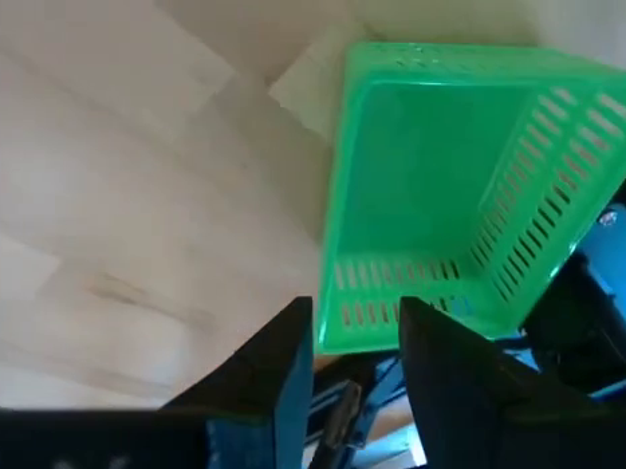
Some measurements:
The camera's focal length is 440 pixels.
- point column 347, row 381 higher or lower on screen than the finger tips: lower
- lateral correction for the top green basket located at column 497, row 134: right
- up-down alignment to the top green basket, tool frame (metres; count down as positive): -0.029
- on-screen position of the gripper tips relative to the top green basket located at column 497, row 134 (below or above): below
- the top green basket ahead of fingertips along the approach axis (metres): 0.114
